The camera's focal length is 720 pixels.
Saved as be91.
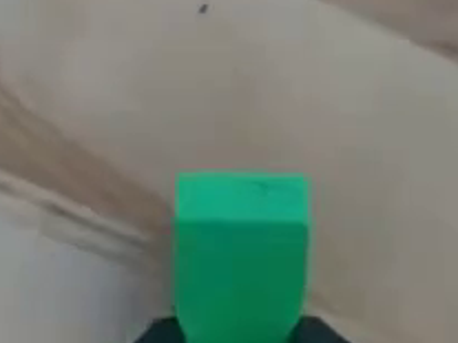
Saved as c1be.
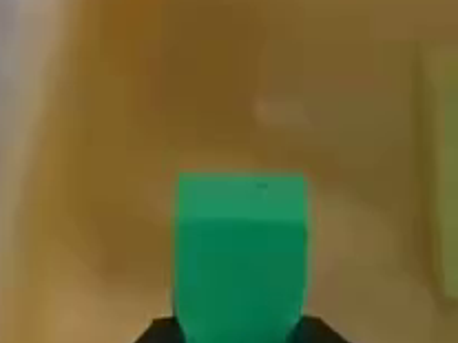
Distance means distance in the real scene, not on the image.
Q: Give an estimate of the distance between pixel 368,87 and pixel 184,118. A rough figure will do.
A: 4 cm
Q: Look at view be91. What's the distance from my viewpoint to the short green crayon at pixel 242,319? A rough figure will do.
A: 10 cm
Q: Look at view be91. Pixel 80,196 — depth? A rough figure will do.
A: 12 cm
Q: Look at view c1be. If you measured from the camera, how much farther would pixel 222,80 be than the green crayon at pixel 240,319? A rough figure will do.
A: 4 cm
